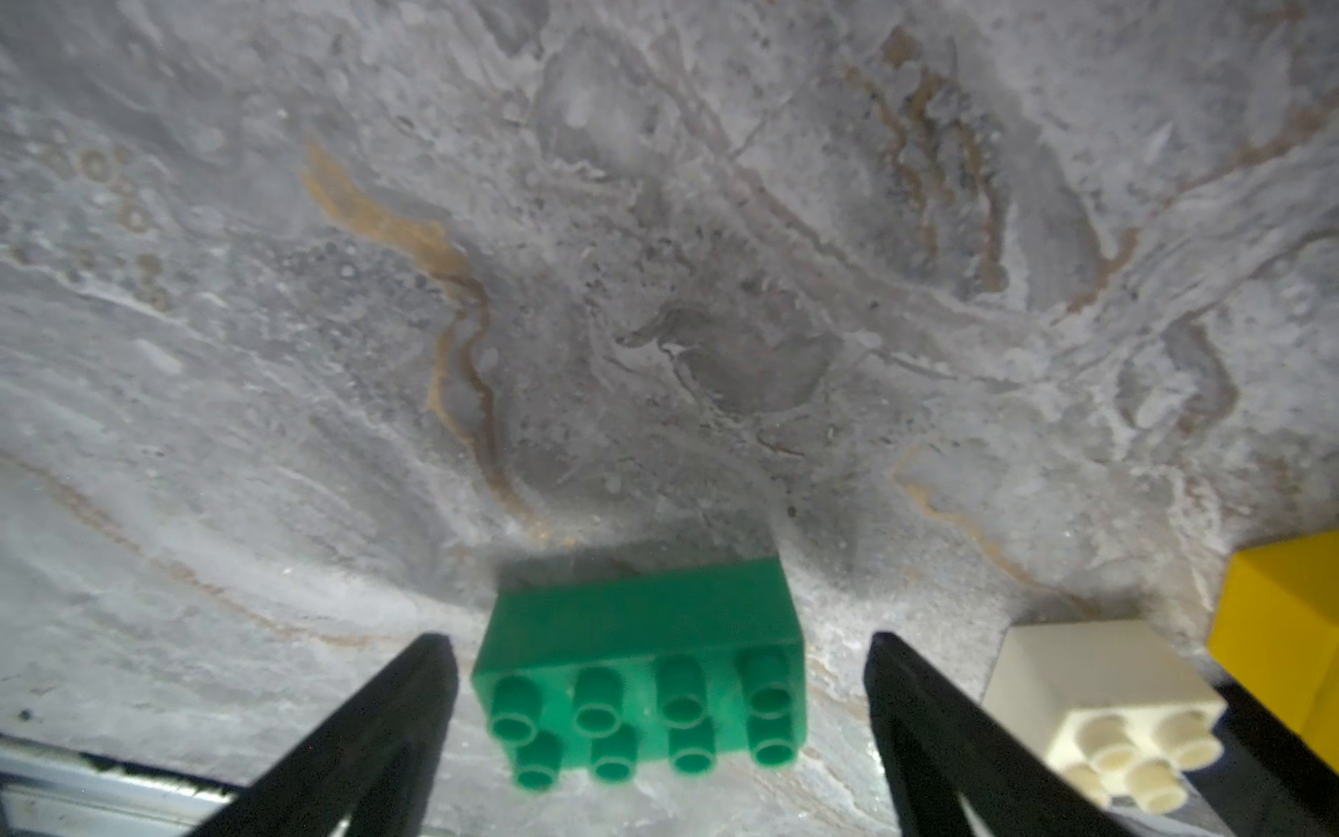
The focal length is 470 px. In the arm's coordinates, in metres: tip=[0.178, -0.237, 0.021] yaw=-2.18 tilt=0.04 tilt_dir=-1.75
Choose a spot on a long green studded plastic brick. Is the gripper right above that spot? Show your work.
Long green studded plastic brick: at (639, 610)
Spot straight below the gripper: (660, 663)
Gap right in the image ≈ -0.004 m
Gap up in the image ≈ 0.008 m
Image right, in the arm's axes = (cos(yaw), sin(yaw)) = (cos(-2.18), sin(-2.18)) = (-0.572, -0.820)
Image up, in the arm's axes = (-sin(yaw), cos(yaw)) = (0.820, -0.572)
Move = gap right × image right + gap up × image up = -0.004 × (-0.572, -0.820) + 0.008 × (0.820, -0.572) = (0.009, -0.001) m
Goal = tip + move = (0.178, -0.237) + (0.009, -0.001) = (0.187, -0.238) m
Length of the move = √(0.009² + (-0.001)²) = 0.009 m
Lined up (within 0.02 m)? 0.009 < 0.02, so yes
